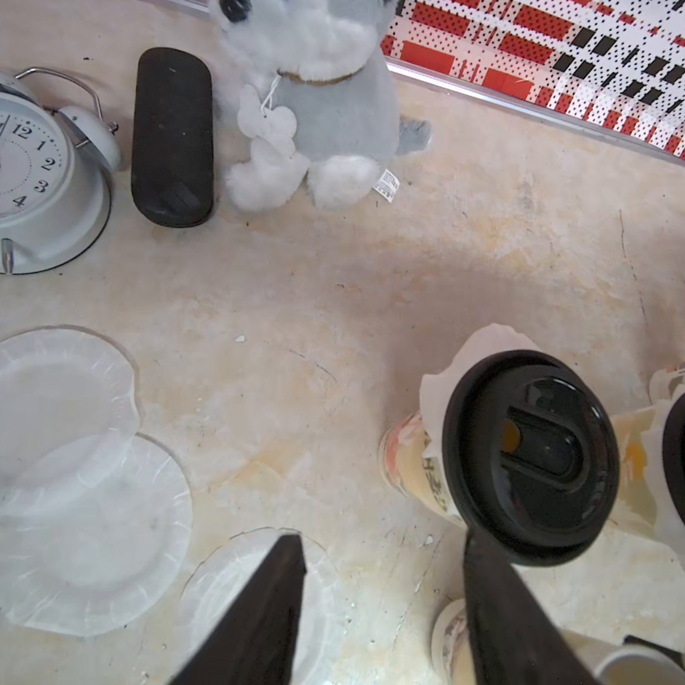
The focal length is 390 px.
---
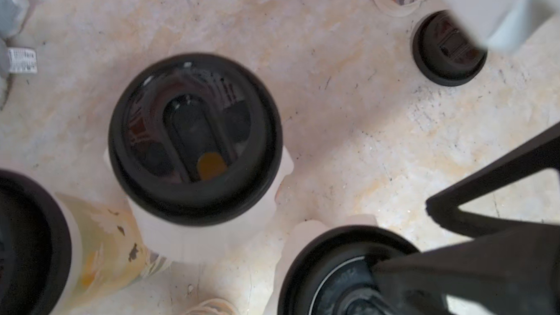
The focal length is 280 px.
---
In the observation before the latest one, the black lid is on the right.
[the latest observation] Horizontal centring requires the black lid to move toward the right.
